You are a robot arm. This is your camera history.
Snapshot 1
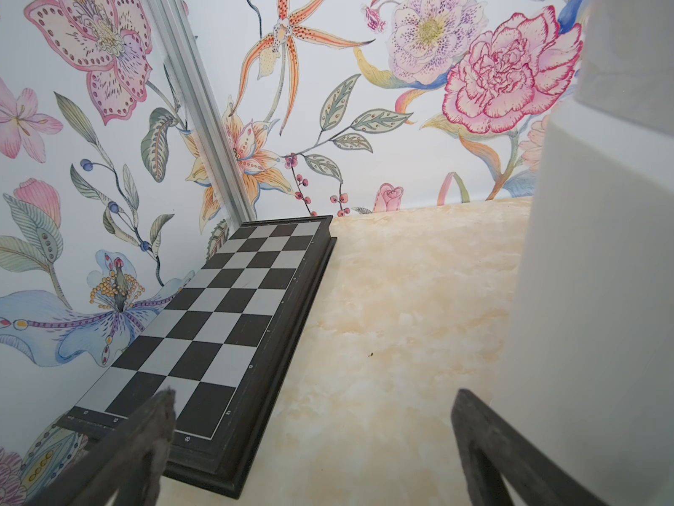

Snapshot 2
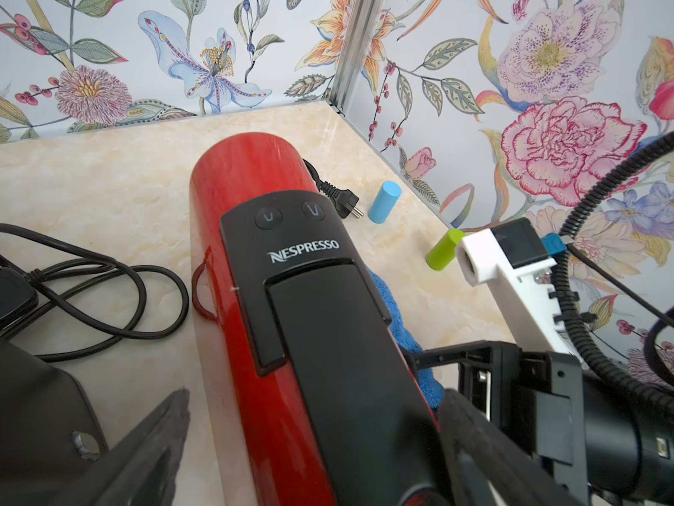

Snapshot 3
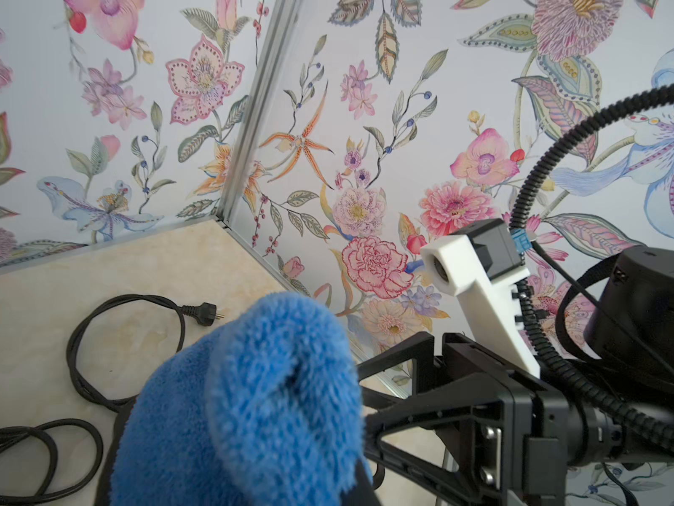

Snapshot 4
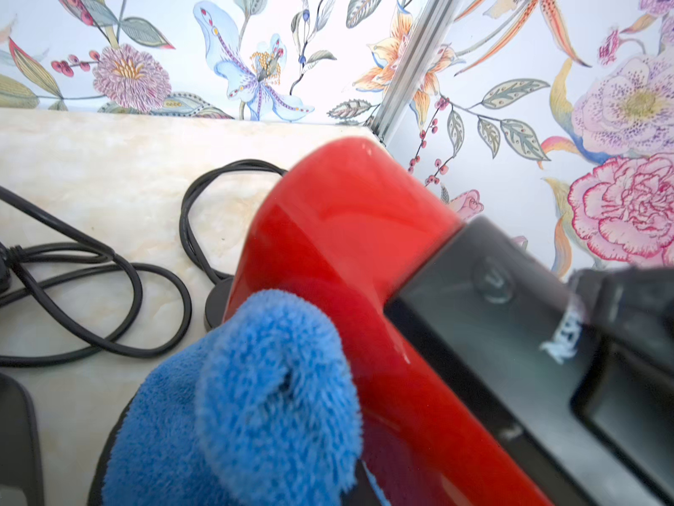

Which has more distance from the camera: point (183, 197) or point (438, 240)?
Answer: point (183, 197)
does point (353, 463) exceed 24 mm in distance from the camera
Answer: Yes
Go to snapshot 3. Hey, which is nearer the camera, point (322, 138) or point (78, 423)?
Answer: point (78, 423)
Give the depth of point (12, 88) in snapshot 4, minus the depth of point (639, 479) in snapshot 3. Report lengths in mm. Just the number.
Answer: -225
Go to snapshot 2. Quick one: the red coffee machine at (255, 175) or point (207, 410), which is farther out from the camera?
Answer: point (207, 410)
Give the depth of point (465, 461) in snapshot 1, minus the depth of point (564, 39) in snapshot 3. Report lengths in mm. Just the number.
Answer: -317
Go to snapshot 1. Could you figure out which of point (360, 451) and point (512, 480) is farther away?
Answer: point (360, 451)
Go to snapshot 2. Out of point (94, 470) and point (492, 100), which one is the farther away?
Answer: point (492, 100)
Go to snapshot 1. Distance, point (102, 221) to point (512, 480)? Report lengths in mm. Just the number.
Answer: 386
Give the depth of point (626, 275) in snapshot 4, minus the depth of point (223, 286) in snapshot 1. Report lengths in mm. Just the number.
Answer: -245
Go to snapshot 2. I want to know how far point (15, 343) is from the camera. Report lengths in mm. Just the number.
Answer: 226
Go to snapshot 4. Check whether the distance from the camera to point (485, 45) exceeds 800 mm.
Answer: No
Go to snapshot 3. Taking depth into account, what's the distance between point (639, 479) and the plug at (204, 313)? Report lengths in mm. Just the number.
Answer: 782
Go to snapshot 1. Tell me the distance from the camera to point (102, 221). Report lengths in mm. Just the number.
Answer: 295
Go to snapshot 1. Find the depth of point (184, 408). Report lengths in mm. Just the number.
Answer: 204
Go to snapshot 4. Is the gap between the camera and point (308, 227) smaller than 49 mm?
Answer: No
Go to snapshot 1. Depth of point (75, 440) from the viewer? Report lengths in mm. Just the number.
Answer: 240
